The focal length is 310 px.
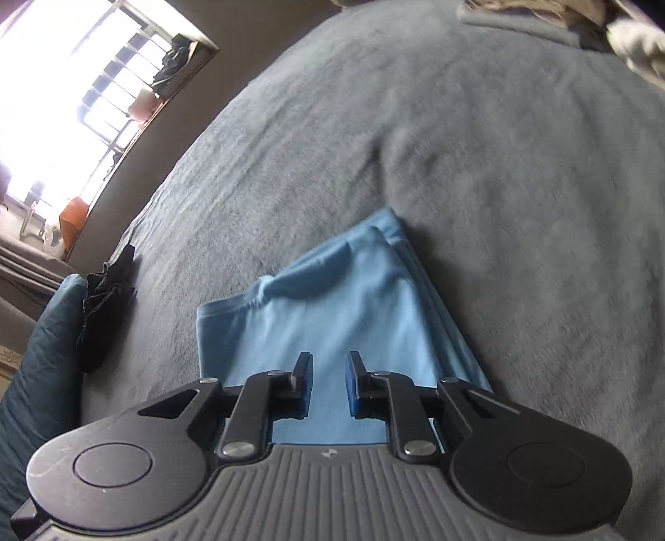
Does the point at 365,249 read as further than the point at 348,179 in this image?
No

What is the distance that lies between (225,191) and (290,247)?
0.765 feet

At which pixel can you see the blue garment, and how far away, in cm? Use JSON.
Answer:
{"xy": [332, 300], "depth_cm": 22.7}

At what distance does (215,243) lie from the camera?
0.400 meters

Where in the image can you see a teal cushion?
(37,374)

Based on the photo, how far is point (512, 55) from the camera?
0.229 meters

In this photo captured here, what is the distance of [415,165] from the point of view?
0.247 metres

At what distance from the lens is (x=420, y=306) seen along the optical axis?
18.0 centimetres

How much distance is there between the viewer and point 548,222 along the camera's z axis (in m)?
0.162

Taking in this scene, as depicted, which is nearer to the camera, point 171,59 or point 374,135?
point 374,135

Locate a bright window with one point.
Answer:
(83, 104)

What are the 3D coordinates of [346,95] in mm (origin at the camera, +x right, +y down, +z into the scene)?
(23, -262, 371)

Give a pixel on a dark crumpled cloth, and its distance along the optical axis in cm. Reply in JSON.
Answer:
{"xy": [104, 303], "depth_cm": 50.5}

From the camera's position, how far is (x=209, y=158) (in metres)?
0.597

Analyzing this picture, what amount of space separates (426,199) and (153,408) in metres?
0.222

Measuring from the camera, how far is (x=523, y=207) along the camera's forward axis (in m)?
0.176

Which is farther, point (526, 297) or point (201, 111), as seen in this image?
point (201, 111)

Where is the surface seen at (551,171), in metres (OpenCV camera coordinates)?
(0.158, -0.082, 0.170)

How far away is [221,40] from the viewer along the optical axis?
1.064m

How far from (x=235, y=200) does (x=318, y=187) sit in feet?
0.537

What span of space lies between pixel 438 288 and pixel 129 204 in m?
1.610
